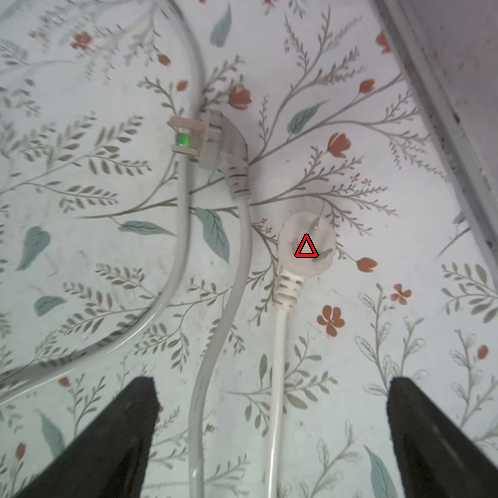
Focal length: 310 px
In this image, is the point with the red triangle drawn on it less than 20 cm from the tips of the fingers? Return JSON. {"answer": true}
